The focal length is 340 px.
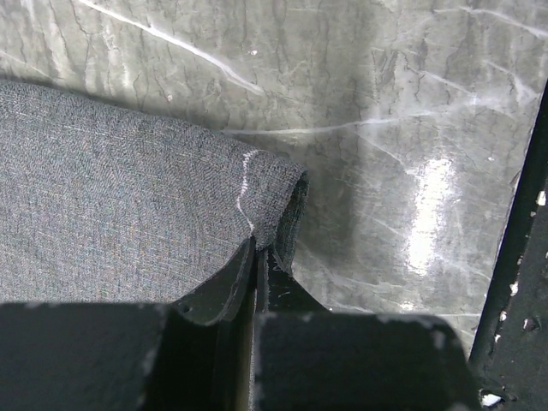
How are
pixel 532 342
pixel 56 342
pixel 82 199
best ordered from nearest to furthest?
pixel 56 342 → pixel 532 342 → pixel 82 199

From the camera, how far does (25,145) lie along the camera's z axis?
6.79 inches

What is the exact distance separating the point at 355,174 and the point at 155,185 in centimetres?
9.2

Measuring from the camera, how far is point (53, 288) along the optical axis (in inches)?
7.92

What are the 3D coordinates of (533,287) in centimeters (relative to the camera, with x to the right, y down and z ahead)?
(10.6, 3.2, 13.4)

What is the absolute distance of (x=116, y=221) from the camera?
0.566 feet

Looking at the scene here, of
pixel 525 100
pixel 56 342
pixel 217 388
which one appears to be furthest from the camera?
pixel 525 100

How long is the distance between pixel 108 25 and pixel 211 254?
115mm

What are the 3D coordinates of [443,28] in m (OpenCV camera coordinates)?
(0.061, -0.064, 0.119)

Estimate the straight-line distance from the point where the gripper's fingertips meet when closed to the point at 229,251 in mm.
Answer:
18

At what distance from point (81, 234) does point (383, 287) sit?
159 millimetres

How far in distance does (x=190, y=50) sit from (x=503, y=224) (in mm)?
148

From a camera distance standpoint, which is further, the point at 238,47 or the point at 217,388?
the point at 238,47

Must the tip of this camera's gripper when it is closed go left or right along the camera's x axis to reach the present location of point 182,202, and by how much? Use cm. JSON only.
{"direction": "left", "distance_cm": 3.6}

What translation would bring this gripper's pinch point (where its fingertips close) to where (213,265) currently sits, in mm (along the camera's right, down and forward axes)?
(-23, 11, 15)

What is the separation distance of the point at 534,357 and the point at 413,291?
0.185ft

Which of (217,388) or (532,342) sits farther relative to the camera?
(532,342)

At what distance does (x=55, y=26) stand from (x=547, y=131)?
213 millimetres

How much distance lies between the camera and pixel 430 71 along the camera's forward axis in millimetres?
123

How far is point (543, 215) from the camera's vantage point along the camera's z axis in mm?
127

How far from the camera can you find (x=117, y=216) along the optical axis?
17.1 centimetres

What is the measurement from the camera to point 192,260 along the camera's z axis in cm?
16.8

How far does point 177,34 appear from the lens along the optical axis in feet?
0.47

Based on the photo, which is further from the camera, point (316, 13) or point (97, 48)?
point (97, 48)

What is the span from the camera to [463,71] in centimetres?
12.1

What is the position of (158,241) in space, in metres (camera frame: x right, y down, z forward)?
(-0.058, 0.017, 0.169)

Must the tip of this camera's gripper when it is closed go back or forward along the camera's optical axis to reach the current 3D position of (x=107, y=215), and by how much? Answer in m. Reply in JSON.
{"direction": "forward", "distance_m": 0.024}
